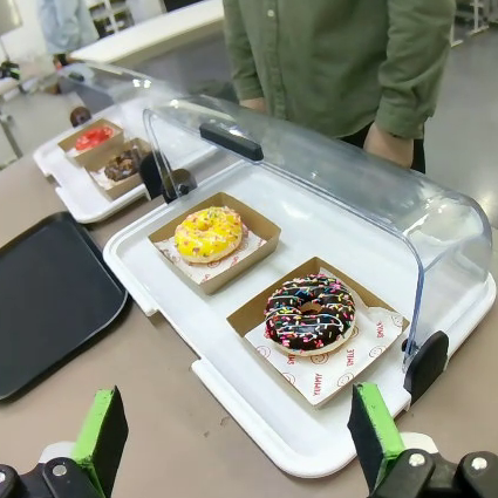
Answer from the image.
> Tell me if the sprinkled chocolate donut @ <308, 315> is wider than 6 cm. Answer yes or no.
yes
> Depth of the sprinkled chocolate donut @ <308, 315> from the viewer? Roughly is fine.
41 cm
